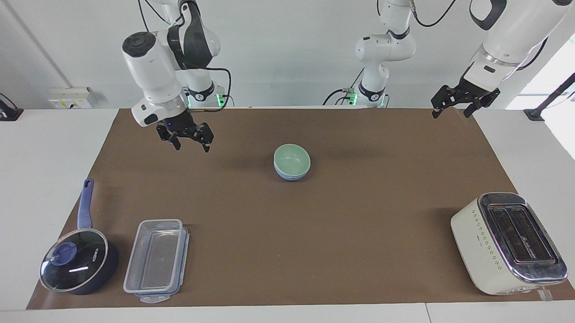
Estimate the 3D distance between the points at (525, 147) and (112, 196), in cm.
163.6
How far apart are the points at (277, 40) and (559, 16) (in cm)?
137.1
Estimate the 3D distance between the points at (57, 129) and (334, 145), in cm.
115.1
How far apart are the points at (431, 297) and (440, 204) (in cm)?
32.8
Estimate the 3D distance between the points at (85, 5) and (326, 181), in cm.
155.2
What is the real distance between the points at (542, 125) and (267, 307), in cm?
140.2
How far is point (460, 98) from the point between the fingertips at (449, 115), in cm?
8.7
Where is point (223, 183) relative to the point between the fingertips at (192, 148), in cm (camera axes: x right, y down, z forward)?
4.7, 11.9, 18.8
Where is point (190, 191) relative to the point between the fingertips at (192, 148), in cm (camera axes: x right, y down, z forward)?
-6.6, 14.8, 16.5
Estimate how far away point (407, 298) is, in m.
0.796
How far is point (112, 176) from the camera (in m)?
1.021
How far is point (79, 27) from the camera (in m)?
1.534
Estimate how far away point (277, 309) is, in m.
0.776
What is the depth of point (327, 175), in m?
1.046
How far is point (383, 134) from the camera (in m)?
1.167
